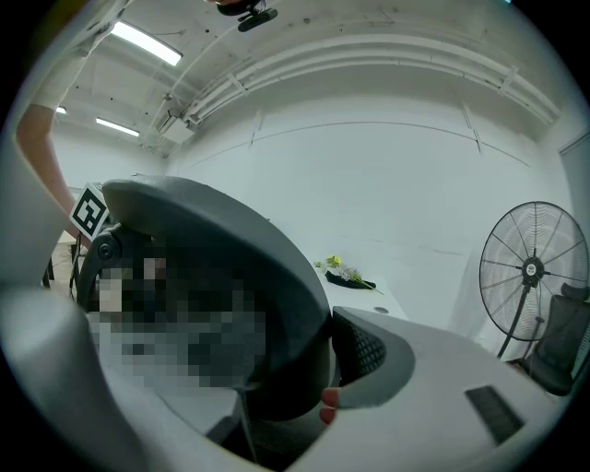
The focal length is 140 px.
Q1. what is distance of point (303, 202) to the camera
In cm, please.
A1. 130.2cm.

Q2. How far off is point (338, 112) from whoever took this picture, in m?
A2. Approximately 1.249m.

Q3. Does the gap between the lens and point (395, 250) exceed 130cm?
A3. No

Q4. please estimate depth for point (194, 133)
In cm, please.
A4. Point (194, 133) sits about 242.0cm away.

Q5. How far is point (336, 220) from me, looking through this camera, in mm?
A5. Approximately 1158mm.

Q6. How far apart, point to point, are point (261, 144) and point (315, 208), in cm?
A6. approx 123.0cm

